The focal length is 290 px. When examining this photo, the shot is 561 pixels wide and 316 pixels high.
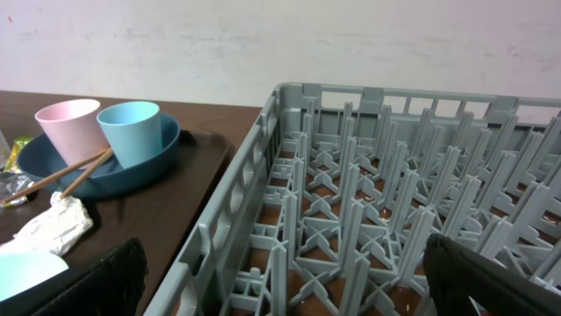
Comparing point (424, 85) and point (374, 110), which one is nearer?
point (374, 110)

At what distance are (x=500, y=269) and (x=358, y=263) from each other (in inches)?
4.68

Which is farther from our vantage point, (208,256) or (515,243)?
(515,243)

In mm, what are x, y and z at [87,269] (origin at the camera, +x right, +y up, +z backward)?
(-48, -28, -70)

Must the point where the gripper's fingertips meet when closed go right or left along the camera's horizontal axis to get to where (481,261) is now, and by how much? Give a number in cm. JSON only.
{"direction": "right", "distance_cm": 5.2}

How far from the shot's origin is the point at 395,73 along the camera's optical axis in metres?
0.541

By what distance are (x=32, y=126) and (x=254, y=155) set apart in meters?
0.485

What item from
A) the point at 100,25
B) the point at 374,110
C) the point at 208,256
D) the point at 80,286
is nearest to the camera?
the point at 80,286

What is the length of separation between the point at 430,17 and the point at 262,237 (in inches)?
18.55

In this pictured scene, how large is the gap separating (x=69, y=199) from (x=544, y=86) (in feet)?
2.516

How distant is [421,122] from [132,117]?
0.412 m

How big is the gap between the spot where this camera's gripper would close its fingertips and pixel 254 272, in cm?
17.6

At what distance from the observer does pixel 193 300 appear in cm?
17.8

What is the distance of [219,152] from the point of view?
455 mm

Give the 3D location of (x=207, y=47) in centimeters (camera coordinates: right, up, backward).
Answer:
(-14.2, 21.9, -57.2)

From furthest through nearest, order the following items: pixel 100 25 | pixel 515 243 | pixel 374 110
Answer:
pixel 100 25
pixel 374 110
pixel 515 243

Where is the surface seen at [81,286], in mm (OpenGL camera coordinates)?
(-47, -31, -67)

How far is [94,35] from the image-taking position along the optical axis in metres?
0.594

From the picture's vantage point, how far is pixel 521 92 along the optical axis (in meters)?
0.524

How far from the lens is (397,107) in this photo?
52.1 centimetres

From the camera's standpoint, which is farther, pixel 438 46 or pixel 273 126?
pixel 438 46

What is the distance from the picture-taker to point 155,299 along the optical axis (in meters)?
0.144

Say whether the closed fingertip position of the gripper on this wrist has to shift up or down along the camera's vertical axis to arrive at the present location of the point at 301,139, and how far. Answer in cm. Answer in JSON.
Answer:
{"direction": "up", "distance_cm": 5.8}

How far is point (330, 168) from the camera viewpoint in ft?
1.356

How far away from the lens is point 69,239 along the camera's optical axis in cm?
28.6

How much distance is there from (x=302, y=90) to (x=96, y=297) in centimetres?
42.0

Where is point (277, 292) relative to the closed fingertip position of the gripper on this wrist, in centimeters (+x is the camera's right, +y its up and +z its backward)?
(0.0, -6.3, -10.9)
